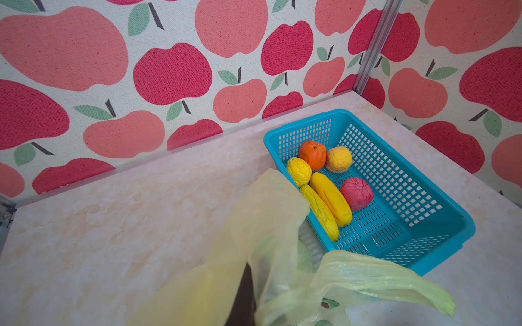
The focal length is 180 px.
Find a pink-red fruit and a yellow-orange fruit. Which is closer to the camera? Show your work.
Pink-red fruit: at (357, 194), depth: about 39.8 cm
Yellow-orange fruit: at (338, 159), depth: about 46.1 cm
Comparison: 39.8 < 46.1
Closer: pink-red fruit
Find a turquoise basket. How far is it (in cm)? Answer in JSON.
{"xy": [452, 223], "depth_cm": 33.5}
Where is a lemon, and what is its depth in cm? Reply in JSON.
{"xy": [298, 170], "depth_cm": 43.4}
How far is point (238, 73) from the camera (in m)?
0.533
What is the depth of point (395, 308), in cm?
32.8
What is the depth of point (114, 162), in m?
0.534
